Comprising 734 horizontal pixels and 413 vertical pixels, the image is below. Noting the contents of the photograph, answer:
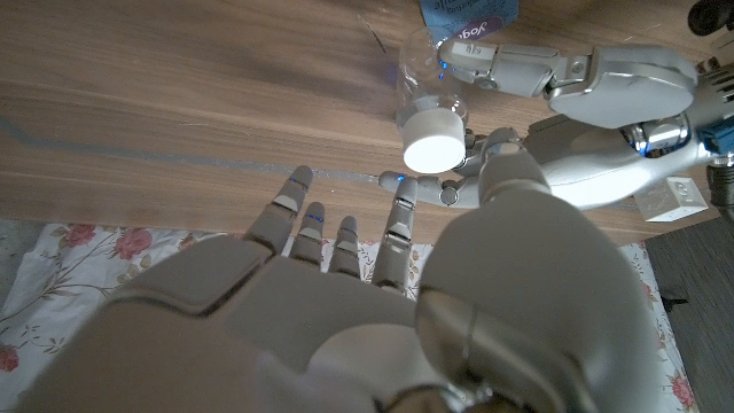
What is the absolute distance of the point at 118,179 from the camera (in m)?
0.371

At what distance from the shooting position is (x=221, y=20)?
199 millimetres

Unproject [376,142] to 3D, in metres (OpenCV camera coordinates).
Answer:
(0.006, -0.086, 0.328)

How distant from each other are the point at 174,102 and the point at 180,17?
0.092m

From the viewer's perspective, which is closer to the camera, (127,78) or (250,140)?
(127,78)

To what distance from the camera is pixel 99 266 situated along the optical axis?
48.6 cm

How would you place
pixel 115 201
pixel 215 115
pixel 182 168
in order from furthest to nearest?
pixel 115 201 > pixel 182 168 > pixel 215 115

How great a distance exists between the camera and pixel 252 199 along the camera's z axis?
43.8 cm

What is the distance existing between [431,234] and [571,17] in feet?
1.502

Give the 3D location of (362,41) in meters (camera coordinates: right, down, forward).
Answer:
(-0.008, -0.137, 0.218)

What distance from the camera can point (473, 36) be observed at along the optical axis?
215 millimetres

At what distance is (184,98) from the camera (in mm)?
257

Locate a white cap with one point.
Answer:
[436,149]

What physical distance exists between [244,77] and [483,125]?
266 millimetres

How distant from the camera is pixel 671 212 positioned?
1.375 feet

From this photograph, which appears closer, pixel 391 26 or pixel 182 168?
pixel 391 26

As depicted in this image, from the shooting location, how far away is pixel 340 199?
0.451m

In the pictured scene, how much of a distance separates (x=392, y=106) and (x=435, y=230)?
0.372 metres

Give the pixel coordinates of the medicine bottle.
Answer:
(427,79)
